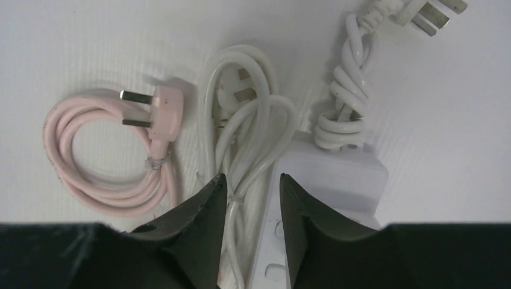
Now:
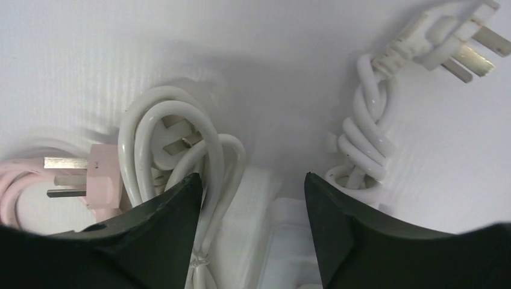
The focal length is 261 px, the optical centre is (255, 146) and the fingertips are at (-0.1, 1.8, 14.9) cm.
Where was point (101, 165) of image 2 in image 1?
[169, 101]
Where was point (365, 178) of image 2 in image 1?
[351, 116]
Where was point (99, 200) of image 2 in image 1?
[164, 130]
